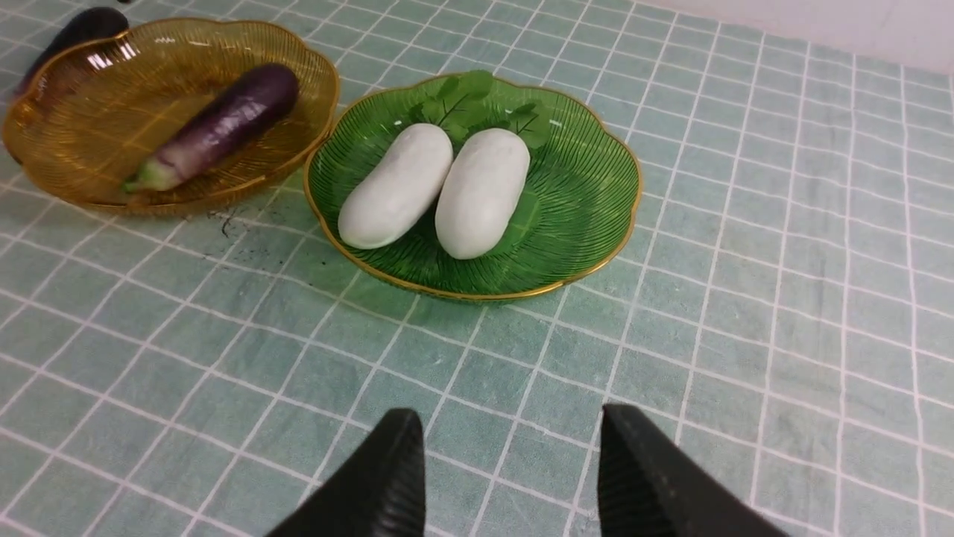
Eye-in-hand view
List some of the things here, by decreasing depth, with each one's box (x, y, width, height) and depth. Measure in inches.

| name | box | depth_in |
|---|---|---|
| amber glass plate | [3, 19, 336, 196] | 22.4 |
| green plate | [304, 71, 338, 230] | 21.5 |
| purple eggplant | [123, 63, 176, 130] | 21.3 |
| white radish | [338, 123, 115, 126] | 19.3 |
| white radish | [435, 128, 95, 132] | 19.2 |

